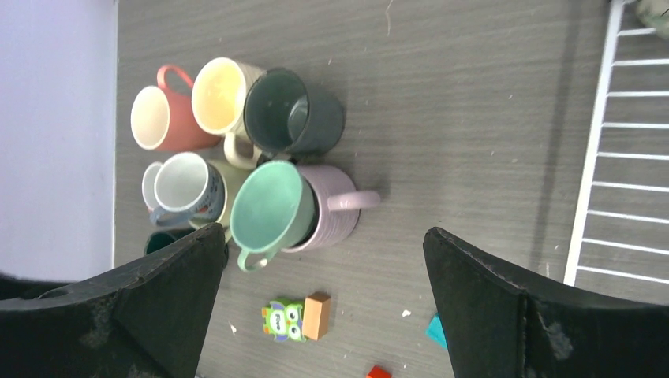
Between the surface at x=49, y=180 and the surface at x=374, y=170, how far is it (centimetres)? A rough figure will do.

62

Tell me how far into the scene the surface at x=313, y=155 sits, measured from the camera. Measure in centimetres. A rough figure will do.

43

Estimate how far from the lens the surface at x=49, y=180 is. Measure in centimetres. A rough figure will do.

63

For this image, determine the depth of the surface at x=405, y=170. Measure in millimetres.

389

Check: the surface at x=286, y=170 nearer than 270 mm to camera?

no

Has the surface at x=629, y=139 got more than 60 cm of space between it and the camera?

no

